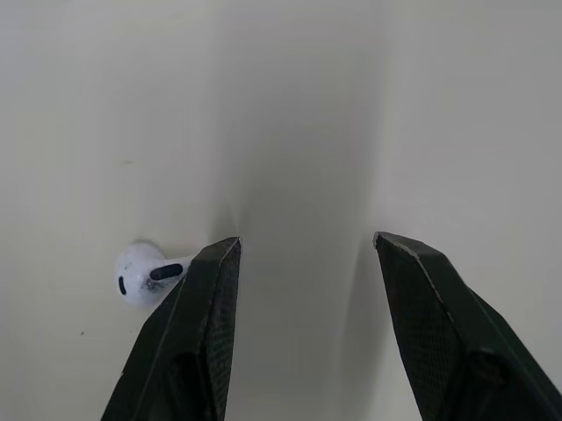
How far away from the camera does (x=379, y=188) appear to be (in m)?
0.113

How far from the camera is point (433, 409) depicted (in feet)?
0.220

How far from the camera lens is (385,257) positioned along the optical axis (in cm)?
10.0

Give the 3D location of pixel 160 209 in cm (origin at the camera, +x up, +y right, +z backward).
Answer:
(0.1, -3.8, -10.7)

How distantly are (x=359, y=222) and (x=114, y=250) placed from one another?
0.262 ft

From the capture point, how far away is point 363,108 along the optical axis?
0.355 ft

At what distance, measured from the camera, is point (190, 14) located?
97mm

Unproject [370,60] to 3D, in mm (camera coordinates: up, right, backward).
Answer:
(48, 28, -105)

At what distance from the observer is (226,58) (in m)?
0.101

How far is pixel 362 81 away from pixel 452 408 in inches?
3.53

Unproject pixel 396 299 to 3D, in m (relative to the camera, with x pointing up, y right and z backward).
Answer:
(-0.022, 0.029, -0.087)

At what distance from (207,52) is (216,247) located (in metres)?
0.058

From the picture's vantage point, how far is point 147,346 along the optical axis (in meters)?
0.062

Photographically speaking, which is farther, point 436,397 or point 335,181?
point 335,181

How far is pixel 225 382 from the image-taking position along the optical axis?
7.6cm

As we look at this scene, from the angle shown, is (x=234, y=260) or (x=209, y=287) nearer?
(x=209, y=287)

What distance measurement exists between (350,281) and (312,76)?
0.224 feet

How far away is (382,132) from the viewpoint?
111 mm

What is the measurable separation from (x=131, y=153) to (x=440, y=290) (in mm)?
92
